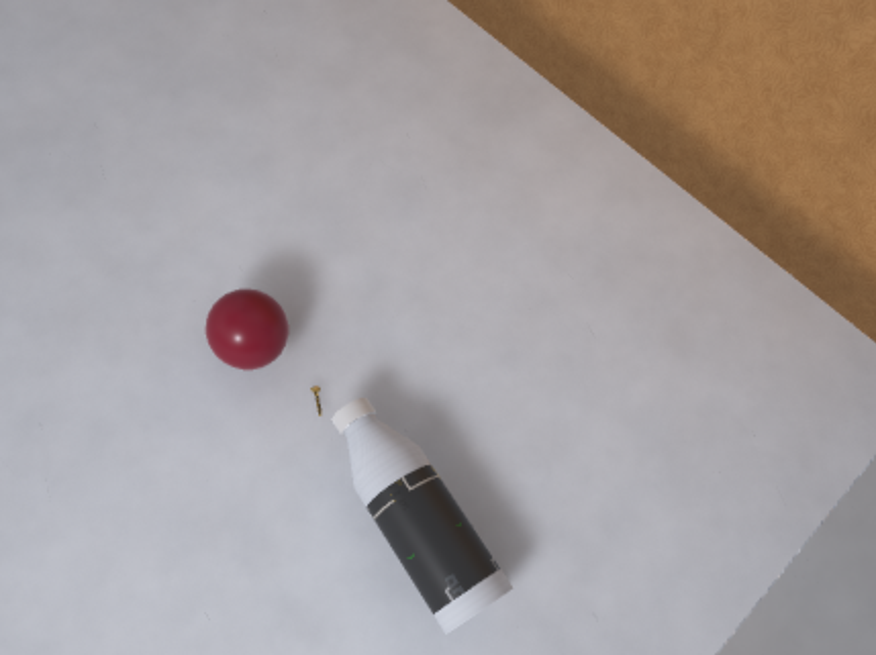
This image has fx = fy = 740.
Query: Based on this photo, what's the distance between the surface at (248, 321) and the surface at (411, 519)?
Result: 0.182 m
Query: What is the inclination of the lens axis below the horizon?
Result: 65°
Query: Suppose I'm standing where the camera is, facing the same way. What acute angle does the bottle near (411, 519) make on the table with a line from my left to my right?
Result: 57°
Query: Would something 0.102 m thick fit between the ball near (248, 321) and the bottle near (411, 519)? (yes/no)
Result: no
